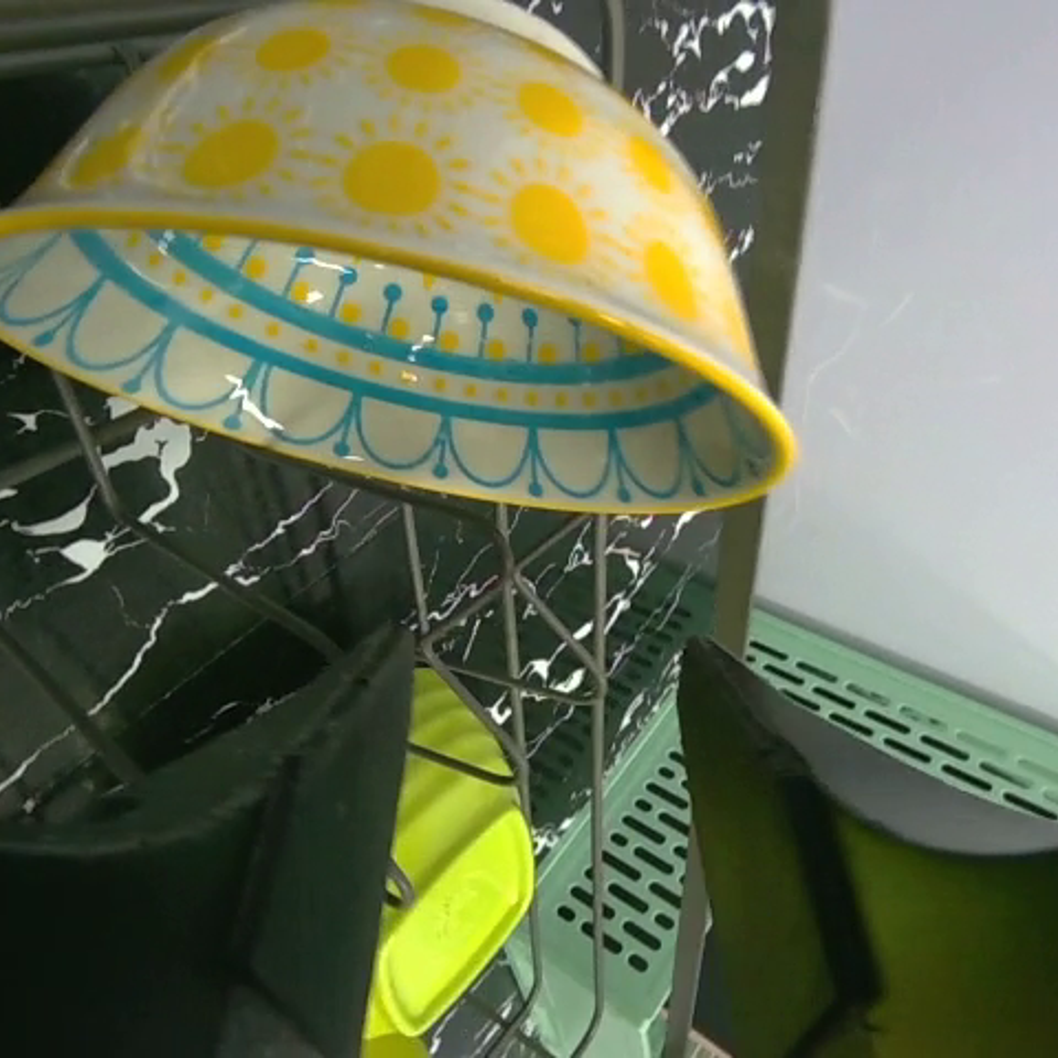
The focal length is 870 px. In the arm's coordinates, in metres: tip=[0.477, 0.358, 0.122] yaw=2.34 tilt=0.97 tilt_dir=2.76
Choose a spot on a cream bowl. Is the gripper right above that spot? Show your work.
Cream bowl: pixel (364, 236)
Going straight down, the gripper lands at: (181, 487)
Gap right in the image ≈ -0.040 m (measured in the arm's xy plane; from this camera angle, the point appears right of the landing spot)
Gap up in the image ≈ 0.076 m
Image right, in the arm's axes = (cos(yaw), sin(yaw)) = (cos(2.34), sin(2.34)) = (-0.696, 0.718)
Image up, in the arm's axes = (-sin(yaw), cos(yaw)) = (-0.718, -0.696)
Move = gap right × image right + gap up × image up = -0.040 × (-0.696, 0.718) + 0.076 × (-0.718, -0.696) = (-0.027, -0.082) m
Goal = tip + move = (0.477, 0.358) + (-0.027, -0.082) = (0.450, 0.276) m
Length of the move = √((-0.027)² + (-0.082)²) = 0.086 m
Lined up (within 0.02 m)? 0.086 ≥ 0.02, so no
